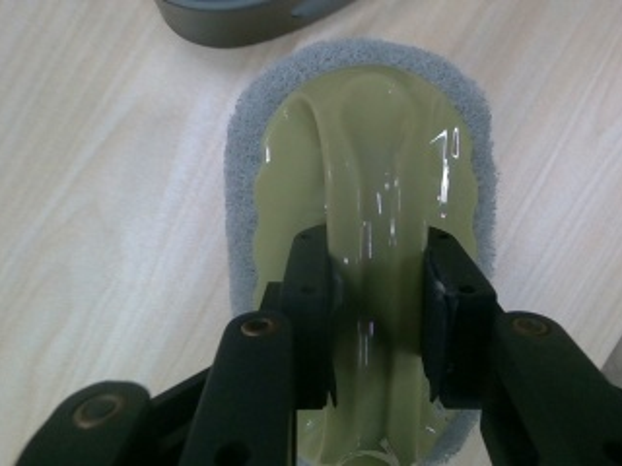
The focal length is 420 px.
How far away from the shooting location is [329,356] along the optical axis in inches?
3.14

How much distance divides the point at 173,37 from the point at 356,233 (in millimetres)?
137

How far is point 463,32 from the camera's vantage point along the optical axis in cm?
18.7

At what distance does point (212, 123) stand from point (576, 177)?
17.4cm

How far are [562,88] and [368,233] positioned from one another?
162mm

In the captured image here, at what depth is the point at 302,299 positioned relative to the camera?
7.6cm

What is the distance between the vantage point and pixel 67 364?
190 millimetres

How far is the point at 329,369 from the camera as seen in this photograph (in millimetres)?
81

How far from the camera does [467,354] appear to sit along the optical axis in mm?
77

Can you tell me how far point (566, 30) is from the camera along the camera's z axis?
19.0 cm

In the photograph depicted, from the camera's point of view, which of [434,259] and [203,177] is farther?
[203,177]

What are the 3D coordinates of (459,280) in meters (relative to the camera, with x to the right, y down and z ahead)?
(0.029, 0.009, 0.080)

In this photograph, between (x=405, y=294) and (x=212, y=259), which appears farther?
(x=212, y=259)

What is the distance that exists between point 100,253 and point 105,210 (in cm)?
1.9

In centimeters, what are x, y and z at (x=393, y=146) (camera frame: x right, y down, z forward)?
(1.8, -1.9, 9.3)

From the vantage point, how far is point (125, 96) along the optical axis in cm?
18.0

